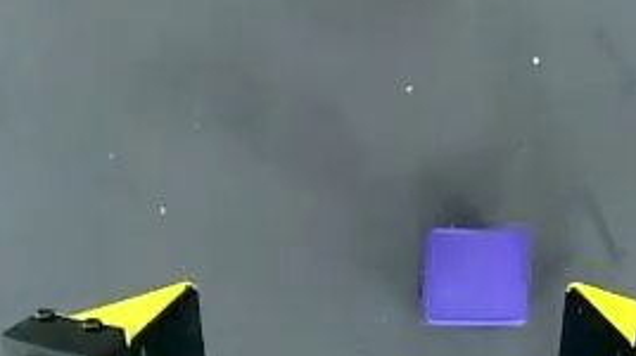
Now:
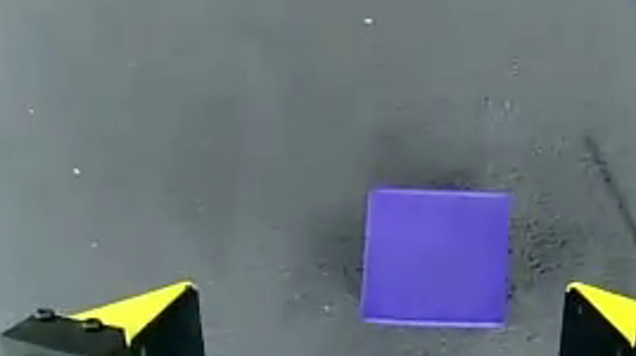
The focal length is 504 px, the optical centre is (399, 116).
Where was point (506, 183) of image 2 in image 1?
[517, 215]
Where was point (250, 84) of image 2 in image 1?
[314, 135]
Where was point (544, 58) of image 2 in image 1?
[547, 116]
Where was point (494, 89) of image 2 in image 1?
[508, 141]
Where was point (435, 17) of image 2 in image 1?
[462, 82]
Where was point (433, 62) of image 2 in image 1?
[460, 120]
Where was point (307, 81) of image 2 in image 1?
[361, 134]
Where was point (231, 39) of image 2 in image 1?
[295, 96]
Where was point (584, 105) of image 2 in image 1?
[578, 154]
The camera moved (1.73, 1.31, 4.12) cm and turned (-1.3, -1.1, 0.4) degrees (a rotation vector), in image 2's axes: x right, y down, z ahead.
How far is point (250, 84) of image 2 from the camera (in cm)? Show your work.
In image 1: (314, 135)
Lens distortion: small
Corrected for the turn = (314, 135) rotated by (1.3, 1.1, -0.4) degrees = (324, 124)
Parallax in x = 324 − 250 = 74 px
Pixels from centre = 324 − 399 = -75 px
Depth = (focal length × move right − pixels from centre × move ahead) ÷ parallax = (504 × 1.73 − (-75) × 4.12) ÷ 74 = (871.92 − (-309)) ÷ 74 = 1180.92 ÷ 74 = 16.0 cm
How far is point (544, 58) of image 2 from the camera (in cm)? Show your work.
In image 1: (547, 116)
Lens distortion: small
Corrected for the turn = (547, 116) rotated by (1.3, 1.1, -0.4) degrees = (558, 103)
Parallax in y = 103 − 58 = 45 px
Pixels from centre = 103 − 116 = -13 px
Depth = (focal length × move down − pixels from centre × move ahead) ÷ parallax = (504 × 1.31 − (-13) × 4.12) ÷ 45 = (660.24 − (-53.56)) ÷ 45 = 713.8 ÷ 45 = 15.9 cm
